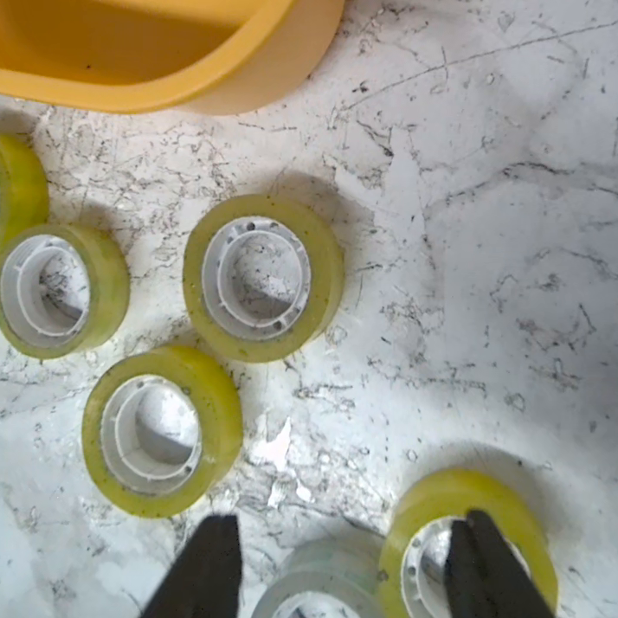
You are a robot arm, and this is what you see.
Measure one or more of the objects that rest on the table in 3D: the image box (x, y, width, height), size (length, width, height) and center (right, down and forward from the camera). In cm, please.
1. yellow tape roll: [183, 195, 161, 168]; [5.0, 4.5, 1.8]; [-1.2, -1.1, 18.8] cm

